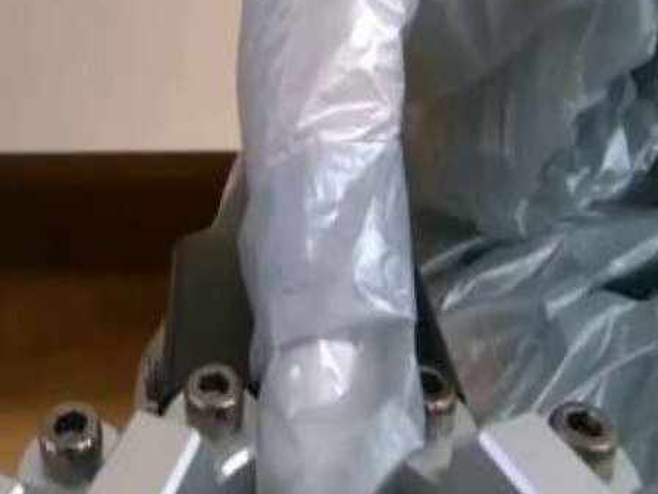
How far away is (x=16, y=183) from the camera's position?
62.4 centimetres

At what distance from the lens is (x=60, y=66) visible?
0.29 metres

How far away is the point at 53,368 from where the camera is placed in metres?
0.50

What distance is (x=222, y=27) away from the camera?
0.30 metres

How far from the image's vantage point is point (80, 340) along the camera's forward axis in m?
0.53

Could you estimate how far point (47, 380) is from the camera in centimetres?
49.4

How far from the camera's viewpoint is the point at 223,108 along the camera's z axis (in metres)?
0.33
